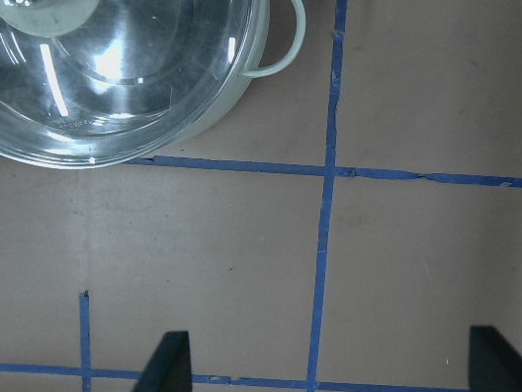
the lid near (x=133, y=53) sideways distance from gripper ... Left 12.8 cm.
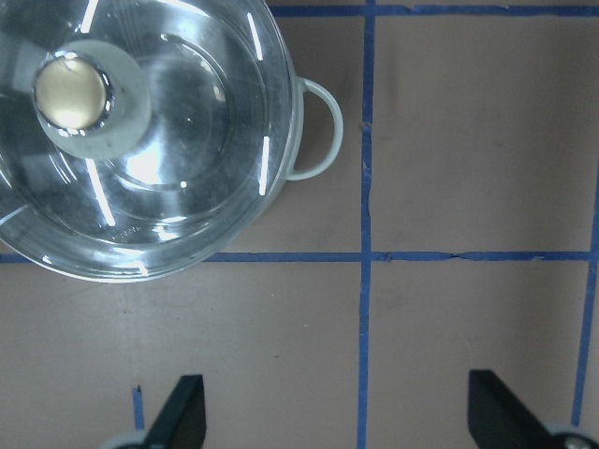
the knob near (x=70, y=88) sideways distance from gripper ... Left 13.5 cm.
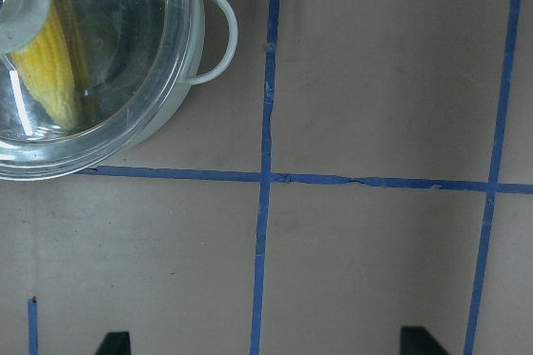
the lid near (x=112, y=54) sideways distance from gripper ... Left 12.0 cm.
